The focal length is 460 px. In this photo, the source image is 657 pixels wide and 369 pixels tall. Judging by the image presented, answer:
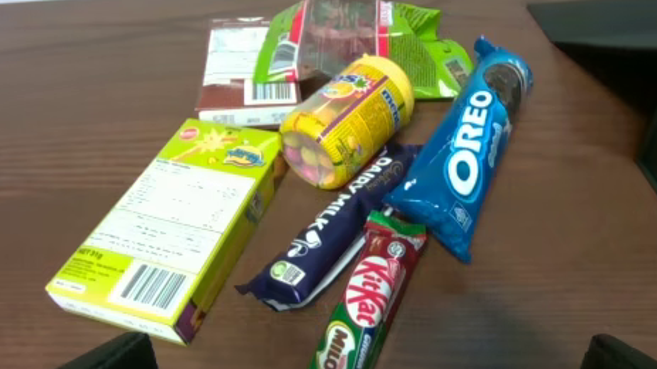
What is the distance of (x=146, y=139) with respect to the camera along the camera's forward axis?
376mm

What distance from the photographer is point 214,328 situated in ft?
0.82

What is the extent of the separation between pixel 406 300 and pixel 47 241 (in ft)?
0.77

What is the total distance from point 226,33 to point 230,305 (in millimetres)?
254

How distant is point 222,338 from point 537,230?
0.19 metres

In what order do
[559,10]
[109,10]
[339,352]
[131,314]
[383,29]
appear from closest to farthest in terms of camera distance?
[339,352] < [131,314] < [383,29] < [559,10] < [109,10]

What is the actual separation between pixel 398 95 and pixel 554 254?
13.9cm

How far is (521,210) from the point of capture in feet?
0.91

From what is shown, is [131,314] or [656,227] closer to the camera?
[131,314]

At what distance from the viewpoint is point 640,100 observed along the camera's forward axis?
340 mm

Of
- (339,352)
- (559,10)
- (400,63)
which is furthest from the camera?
(559,10)

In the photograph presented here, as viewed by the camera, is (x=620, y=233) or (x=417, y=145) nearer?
(x=620, y=233)

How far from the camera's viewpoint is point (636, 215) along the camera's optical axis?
26.4 centimetres

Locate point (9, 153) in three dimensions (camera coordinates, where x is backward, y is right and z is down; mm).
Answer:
(-386, -253, -24)

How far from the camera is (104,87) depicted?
1.455ft

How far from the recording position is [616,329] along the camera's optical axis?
0.22m

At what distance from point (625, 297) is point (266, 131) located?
0.794ft

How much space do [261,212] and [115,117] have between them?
18.8cm

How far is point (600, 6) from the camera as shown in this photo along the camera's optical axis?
0.45 meters

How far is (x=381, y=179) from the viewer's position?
279 mm

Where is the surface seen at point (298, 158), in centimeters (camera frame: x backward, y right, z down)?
(-29.6, -1.8, -1.6)

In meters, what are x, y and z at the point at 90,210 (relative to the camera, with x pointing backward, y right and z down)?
(-0.327, -0.162, 0.018)

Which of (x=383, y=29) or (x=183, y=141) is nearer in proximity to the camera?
(x=183, y=141)
